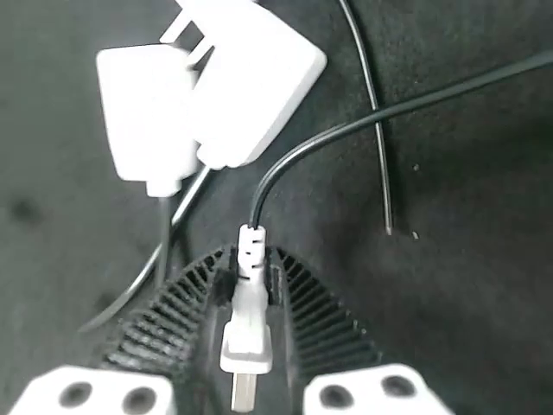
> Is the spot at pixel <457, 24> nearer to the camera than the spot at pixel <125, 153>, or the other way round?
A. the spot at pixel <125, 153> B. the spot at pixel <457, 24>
B. the spot at pixel <457, 24>
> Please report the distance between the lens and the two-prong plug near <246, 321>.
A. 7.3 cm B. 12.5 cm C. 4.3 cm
B. 12.5 cm
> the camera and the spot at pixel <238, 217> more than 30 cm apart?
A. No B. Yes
A. No
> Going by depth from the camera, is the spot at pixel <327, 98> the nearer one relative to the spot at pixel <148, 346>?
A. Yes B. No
B. No
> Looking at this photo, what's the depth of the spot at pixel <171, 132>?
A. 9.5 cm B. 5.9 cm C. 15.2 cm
C. 15.2 cm
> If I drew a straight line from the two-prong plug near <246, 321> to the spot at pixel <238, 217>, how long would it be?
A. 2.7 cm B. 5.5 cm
B. 5.5 cm
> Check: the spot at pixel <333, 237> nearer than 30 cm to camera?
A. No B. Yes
B. Yes
